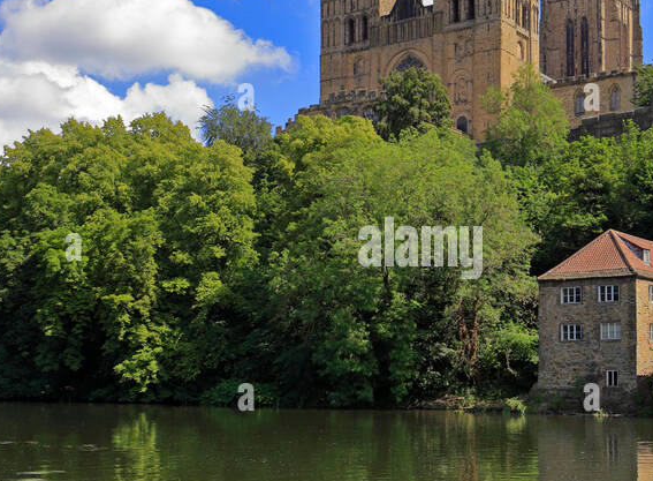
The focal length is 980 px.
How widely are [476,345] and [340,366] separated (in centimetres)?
781

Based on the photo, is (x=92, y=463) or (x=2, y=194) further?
(x=2, y=194)

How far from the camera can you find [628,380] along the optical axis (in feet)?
161

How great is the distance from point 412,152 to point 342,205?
570cm

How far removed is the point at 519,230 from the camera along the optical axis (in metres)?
57.2

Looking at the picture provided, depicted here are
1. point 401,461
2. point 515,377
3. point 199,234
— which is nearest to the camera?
point 401,461

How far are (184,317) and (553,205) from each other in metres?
26.2

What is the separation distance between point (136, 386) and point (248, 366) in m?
7.93

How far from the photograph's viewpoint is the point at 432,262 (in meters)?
54.9

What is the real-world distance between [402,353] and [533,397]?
7870 mm

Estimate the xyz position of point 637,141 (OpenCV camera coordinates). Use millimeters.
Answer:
(24985, -7989, 77046)

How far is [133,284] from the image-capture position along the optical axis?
6448 cm

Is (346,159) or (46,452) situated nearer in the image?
(46,452)

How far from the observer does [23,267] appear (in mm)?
68624

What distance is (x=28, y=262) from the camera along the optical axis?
68.4 m

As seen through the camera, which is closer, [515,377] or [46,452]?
[46,452]

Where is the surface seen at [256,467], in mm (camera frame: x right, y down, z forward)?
(-1926, 6275, 26922)

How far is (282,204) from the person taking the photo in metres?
67.2

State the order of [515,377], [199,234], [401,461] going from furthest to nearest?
[199,234] → [515,377] → [401,461]

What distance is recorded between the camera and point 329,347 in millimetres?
55618

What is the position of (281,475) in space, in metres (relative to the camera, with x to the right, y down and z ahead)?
(-1.15, 6.07, 25.07)

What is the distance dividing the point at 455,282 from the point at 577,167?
65.9 ft

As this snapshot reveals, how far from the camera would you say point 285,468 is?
87.1 ft
